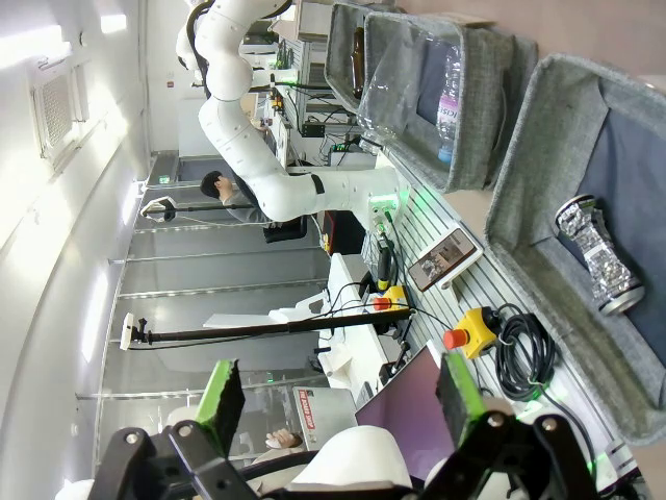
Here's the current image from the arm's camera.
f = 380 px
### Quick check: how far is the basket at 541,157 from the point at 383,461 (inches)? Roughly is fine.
Roughly 15 in.

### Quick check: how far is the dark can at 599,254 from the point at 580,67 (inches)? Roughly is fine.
Roughly 7 in.

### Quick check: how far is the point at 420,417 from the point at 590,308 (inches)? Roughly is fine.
Roughly 23 in.

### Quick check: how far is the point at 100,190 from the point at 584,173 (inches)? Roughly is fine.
Roughly 156 in.

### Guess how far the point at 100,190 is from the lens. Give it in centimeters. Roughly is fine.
Looks like 325 cm.

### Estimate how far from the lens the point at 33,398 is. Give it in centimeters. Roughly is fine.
About 178 cm from the camera.

